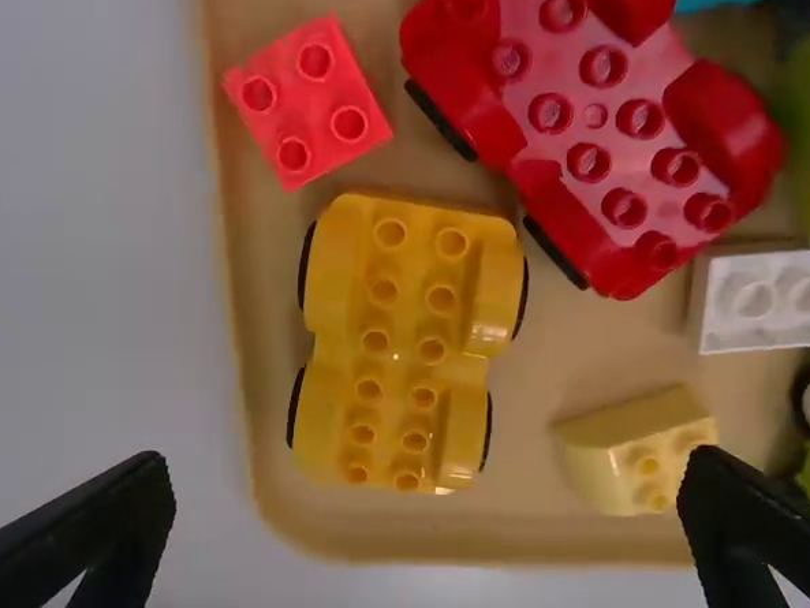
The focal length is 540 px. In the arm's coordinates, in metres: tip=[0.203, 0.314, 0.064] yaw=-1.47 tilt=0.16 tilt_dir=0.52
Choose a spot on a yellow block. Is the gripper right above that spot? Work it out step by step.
Yellow block: at (627, 450)
Going straight down, the gripper lands at: (441, 341)
Gap right in the picture ≈ 0.061 m
Gap up in the picture ≈ -0.042 m
Picture right, in the arm's axes = (cos(yaw), sin(yaw)) = (cos(-1.47), sin(-1.47)) = (0.101, -0.995)
Picture up, in the arm's axes = (-sin(yaw), cos(yaw)) = (0.995, 0.101)
Move = gap right · picture right + gap up · picture up = 0.061 · (0.101, -0.995) + (-0.042) · (0.995, 0.101) = (-0.036, -0.065) m
Target = tip + move = (0.203, 0.314) + (-0.036, -0.065) = (0.167, 0.249) m
Length of the move = √((-0.036)² + (-0.065)²) = 0.074 m
Lined up (within 0.02 m)? 0.074 ≥ 0.02, so no
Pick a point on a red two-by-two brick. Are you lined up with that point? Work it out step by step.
Red two-by-two brick: at (302, 99)
Going straight down, the gripper lands at: (441, 341)
Gap right in the picture ≈ -0.035 m
Gap up in the picture ≈ 0.066 m
Picture right, in the arm's axes = (cos(yaw), sin(yaw)) = (cos(-1.47), sin(-1.47)) = (0.101, -0.995)
Picture up, in the arm's axes = (-sin(yaw), cos(yaw)) = (0.995, 0.101)
Move = gap right · picture right + gap up · picture up = -0.035 · (0.101, -0.995) + 0.066 · (0.995, 0.101) = (0.062, 0.041) m
Target = tip + move = (0.203, 0.314) + (0.062, 0.041) = (0.265, 0.355) m
Length of the move = √(0.062² + 0.041²) = 0.074 m
Lined up (within 0.02 m)? 0.074 ≥ 0.02, so no
